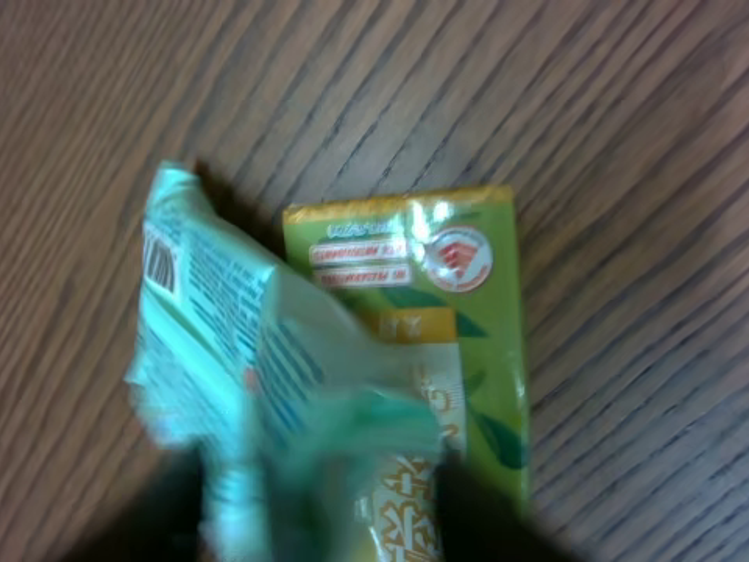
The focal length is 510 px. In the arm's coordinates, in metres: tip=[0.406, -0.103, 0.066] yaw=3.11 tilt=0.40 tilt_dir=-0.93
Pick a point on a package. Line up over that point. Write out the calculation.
Package: pixel (264, 377)
Spot straight below the gripper: (315, 464)
Offset right in the image ~ -0.011 m
Offset up in the image ~ 0.016 m
Image right, in the arm's axes = (cos(yaw), sin(yaw)) = (cos(3.11), sin(3.11)) = (-1.000, 0.032)
Image up, in the arm's axes = (-sin(yaw), cos(yaw)) = (-0.032, -1.000)
Move = offset right * image right + offset up * image up = -0.011 * (-1.000, 0.032) + 0.016 * (-0.032, -1.000) = (0.010, -0.016) m
New position = tip + move = (0.406, -0.103) + (0.010, -0.016) = (0.416, -0.119) m
Distance to move = sqrt(0.010**2 + (-0.016)**2) = 0.019 m
Lined up to begin with (within 0.02 m)? 0.019 < 0.02, so yes
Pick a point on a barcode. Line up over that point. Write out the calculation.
Barcode: pixel (159, 256)
Spot straight below the gripper: (315, 464)
Offset right in the image ~ -0.060 m
Offset up in the image ~ 0.034 m
Image right, in the arm's axes = (cos(yaw), sin(yaw)) = (cos(3.11), sin(3.11)) = (-1.000, 0.032)
Image up, in the arm's axes = (-sin(yaw), cos(yaw)) = (-0.032, -1.000)
Move = offset right * image right + offset up * image up = -0.060 * (-1.000, 0.032) + 0.034 * (-0.032, -1.000) = (0.059, -0.036) m
New position = tip + move = (0.406, -0.103) + (0.059, -0.036) = (0.465, -0.139) m
Distance to move = sqrt(0.059**2 + (-0.036)**2) = 0.069 m
Lined up to begin with (within 0.02 m)? 0.069 >= 0.02, so no
